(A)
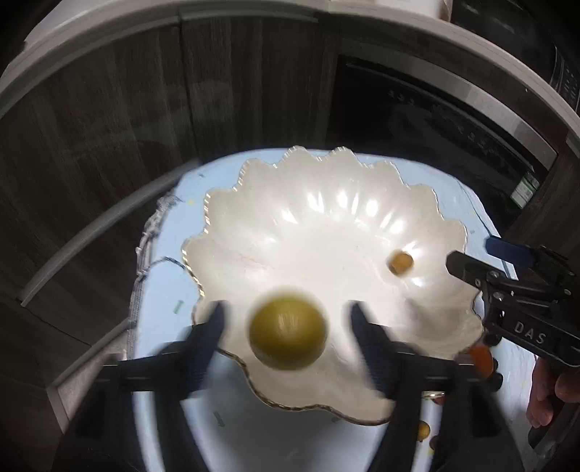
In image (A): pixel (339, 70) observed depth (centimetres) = 44.7
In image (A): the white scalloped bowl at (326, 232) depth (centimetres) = 25.9
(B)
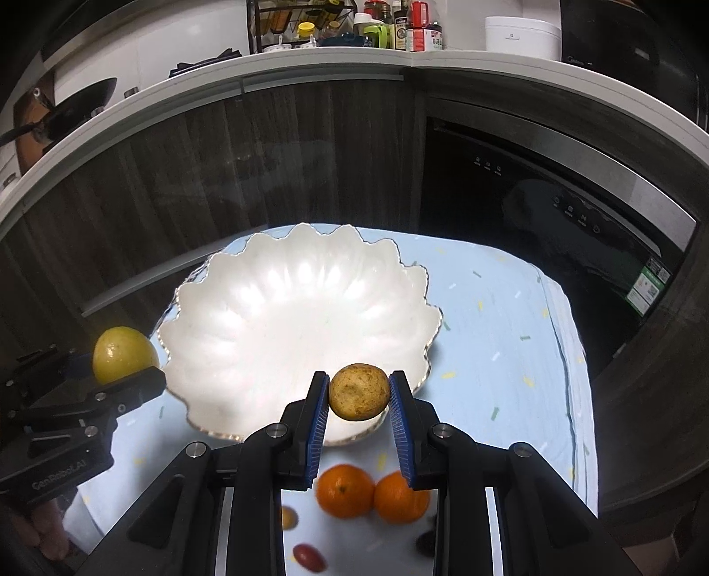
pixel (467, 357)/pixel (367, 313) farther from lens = pixel (367, 313)
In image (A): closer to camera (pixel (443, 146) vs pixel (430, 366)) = pixel (430, 366)
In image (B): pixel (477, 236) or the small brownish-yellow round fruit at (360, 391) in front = small brownish-yellow round fruit at (360, 391)
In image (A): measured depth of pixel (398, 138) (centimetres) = 46.8
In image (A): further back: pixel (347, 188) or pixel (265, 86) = pixel (265, 86)
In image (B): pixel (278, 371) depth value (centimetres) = 26.9
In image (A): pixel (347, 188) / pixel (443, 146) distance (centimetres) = 35.3
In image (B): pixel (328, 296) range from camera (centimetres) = 34.0
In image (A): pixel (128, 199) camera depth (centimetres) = 36.5
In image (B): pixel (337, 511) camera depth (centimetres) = 15.7
